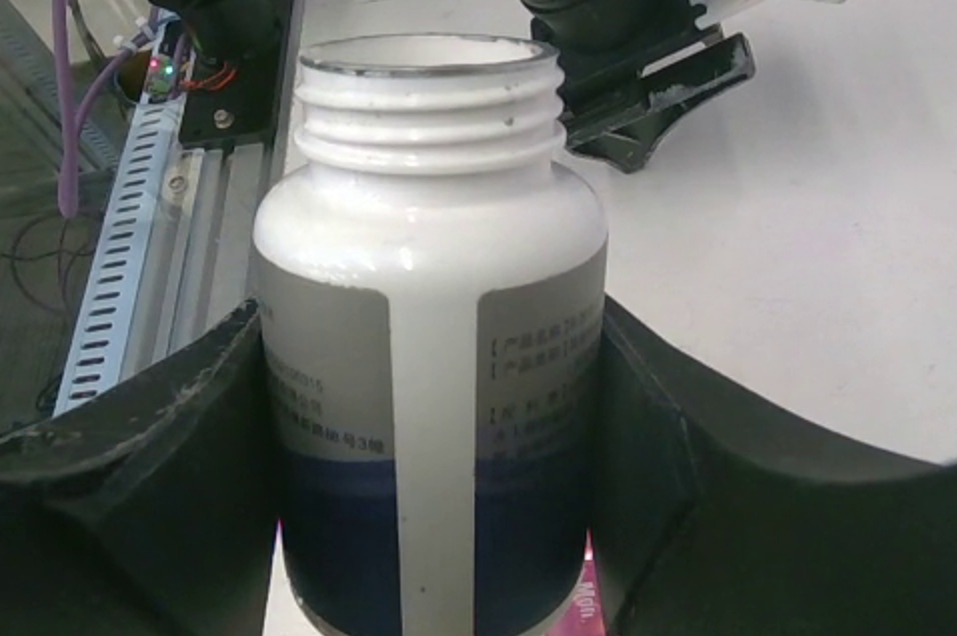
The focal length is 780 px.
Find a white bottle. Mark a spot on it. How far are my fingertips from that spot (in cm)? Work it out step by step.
Where the fingertips would meet: pixel (436, 298), depth ≈ 14.9 cm
White bottle: pixel (433, 255), depth ≈ 9.1 cm
Ahead = object depth - fingertip depth = 9.1 - 14.9 = -5.8 cm
Right of the fingertips ≈ 0.0 cm
Down from the fingertips ≈ -1.2 cm
Total distance = √(ahead² + right² + down²) = √((-5.8)² + 0.0² + (-1.2)²) = 5.9 cm
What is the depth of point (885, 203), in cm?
41.5
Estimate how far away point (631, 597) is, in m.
0.101
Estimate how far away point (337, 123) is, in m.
0.093
